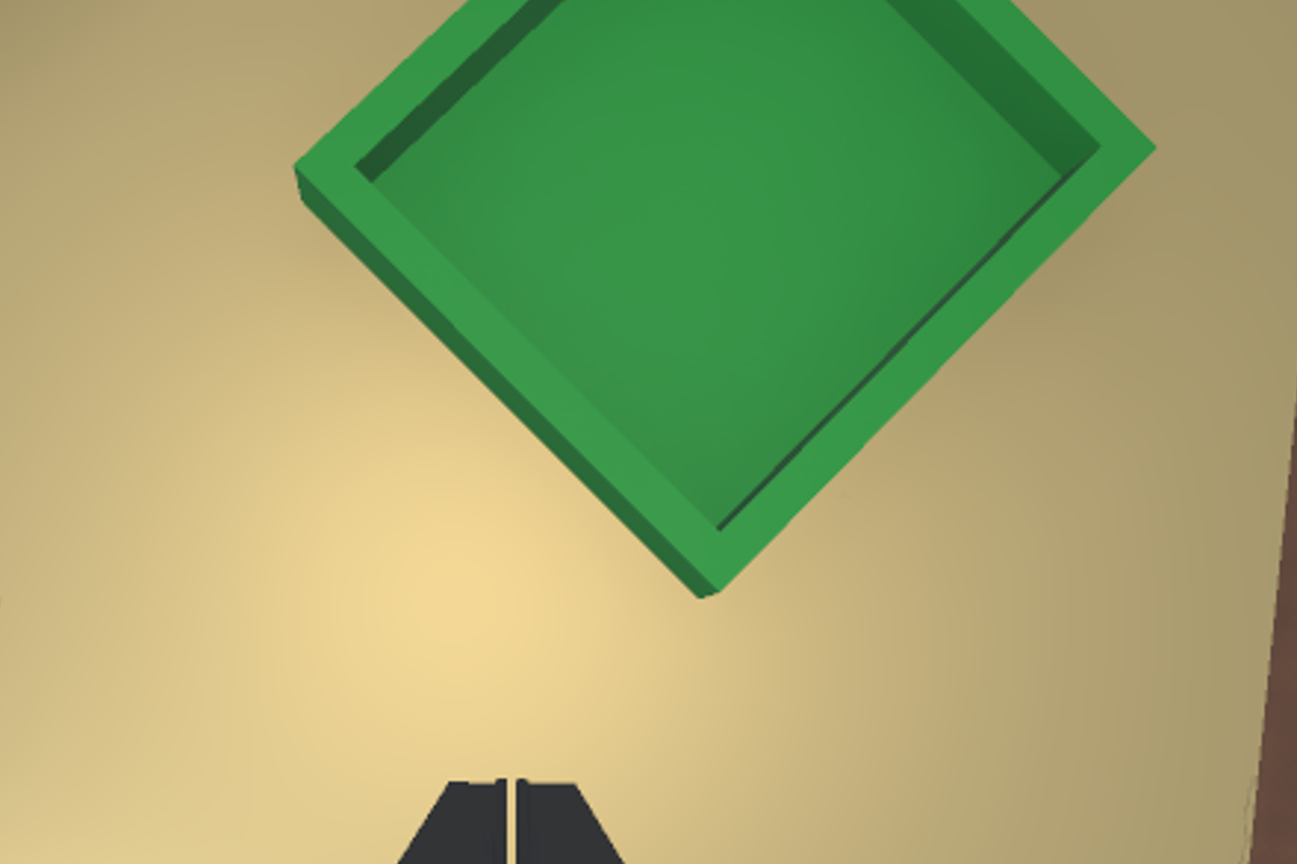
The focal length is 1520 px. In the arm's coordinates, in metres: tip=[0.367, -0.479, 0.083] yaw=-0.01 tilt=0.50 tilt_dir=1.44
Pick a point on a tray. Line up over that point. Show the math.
Tray: pixel (720, 190)
Where the gripper would land: (478, 773)
Gap right in the image: about 0.043 m
Gap up in the image: about 0.107 m
Image right, in the arm's axes = (cos(yaw), sin(yaw)) = (cos(-0.01), sin(-0.01)) = (1.000, -0.010)
Image up, in the arm's axes = (-sin(yaw), cos(yaw)) = (0.010, 1.000)
Move = gap right * image right + gap up * image up = 0.043 * (1.000, -0.010) + 0.107 * (0.010, 1.000) = (0.044, 0.107) m
Target = tip + move = (0.367, -0.479) + (0.044, 0.107) = (0.411, -0.372) m
Length of the move = sqrt(0.044^2 + 0.107^2) = 0.116 m
Already lined up (within 0.02 m)? 0.116 >= 0.02, so no
